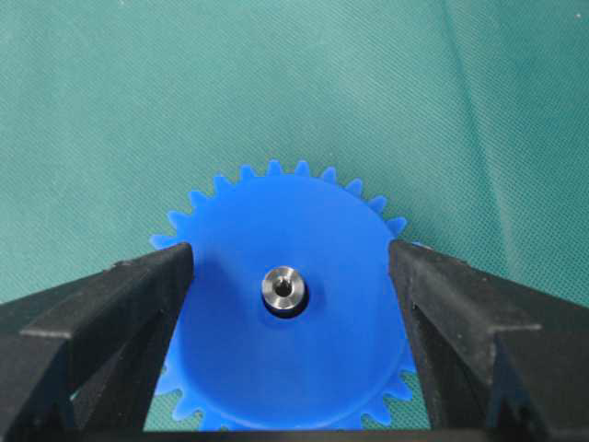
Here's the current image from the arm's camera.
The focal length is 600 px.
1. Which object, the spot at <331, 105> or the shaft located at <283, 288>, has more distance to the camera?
The spot at <331, 105>
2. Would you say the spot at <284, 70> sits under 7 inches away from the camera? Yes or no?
No
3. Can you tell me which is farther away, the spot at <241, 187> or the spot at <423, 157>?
The spot at <423, 157>
